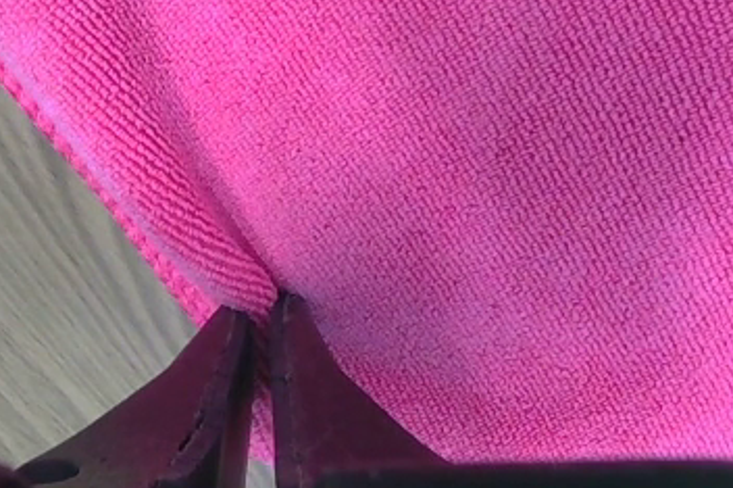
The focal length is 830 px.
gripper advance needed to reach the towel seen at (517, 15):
1 centimeter
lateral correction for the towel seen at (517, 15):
Right
